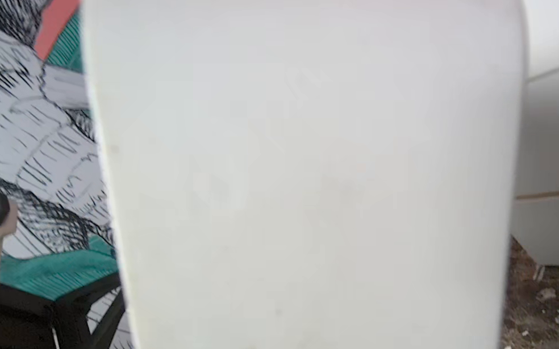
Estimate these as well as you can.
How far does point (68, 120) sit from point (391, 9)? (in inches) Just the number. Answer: 28.0
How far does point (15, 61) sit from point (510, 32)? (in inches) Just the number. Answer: 29.4
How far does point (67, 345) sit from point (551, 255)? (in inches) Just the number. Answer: 15.6
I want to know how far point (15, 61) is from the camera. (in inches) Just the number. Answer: 26.1
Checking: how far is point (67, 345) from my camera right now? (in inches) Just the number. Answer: 10.9
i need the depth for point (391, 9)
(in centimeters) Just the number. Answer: 5.3
